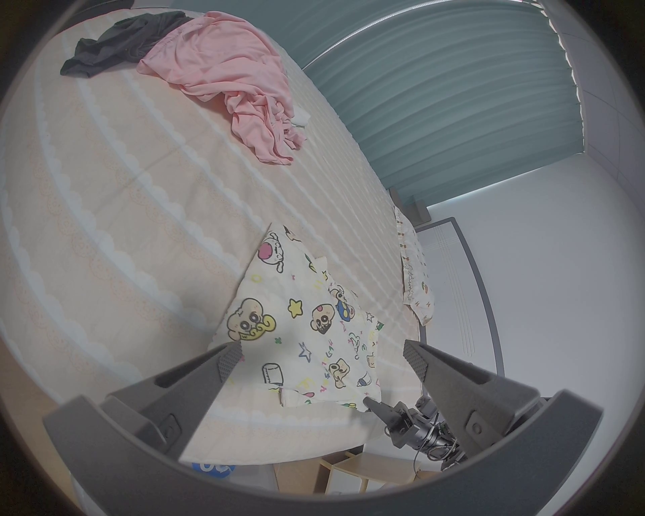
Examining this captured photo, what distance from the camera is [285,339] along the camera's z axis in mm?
179

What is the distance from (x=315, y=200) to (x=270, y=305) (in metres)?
0.277

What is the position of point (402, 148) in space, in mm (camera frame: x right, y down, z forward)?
(693, -932, 1249)

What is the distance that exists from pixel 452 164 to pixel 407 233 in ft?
3.151

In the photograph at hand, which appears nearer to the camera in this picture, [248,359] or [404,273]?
[248,359]

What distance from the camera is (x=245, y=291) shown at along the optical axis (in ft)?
0.570

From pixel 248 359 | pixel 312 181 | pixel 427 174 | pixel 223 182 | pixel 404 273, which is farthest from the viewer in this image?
pixel 427 174

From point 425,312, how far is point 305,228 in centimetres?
92.8

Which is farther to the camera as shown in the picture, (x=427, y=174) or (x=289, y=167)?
(x=427, y=174)

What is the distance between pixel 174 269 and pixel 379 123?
5.197 feet

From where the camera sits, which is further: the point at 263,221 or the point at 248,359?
the point at 263,221

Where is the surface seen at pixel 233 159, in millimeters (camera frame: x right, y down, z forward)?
(-137, -156, 234)

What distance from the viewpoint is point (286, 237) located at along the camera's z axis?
9.75 inches

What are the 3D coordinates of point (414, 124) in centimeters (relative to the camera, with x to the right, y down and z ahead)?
(73.9, -106.4, 106.4)

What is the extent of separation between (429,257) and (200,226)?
146.3cm

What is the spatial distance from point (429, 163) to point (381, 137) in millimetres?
495

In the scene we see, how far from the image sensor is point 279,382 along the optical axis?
0.159m

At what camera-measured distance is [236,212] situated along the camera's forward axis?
21.9 cm

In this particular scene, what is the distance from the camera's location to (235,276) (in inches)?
7.71

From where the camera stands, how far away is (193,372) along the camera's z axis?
2.01 inches

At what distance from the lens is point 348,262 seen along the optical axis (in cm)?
42.8

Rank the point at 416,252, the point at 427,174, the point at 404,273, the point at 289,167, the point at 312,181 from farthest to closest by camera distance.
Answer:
the point at 427,174
the point at 416,252
the point at 404,273
the point at 312,181
the point at 289,167

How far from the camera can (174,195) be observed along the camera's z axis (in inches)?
6.09
